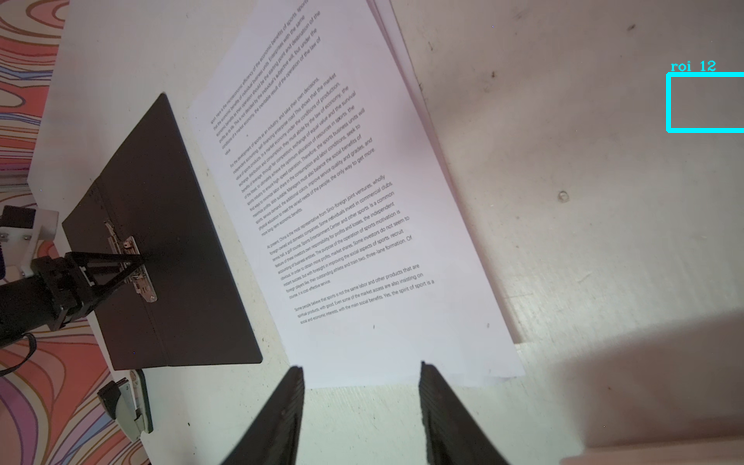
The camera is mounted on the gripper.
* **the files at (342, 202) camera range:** 21 centimeters.
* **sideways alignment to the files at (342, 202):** 1 centimeter left.
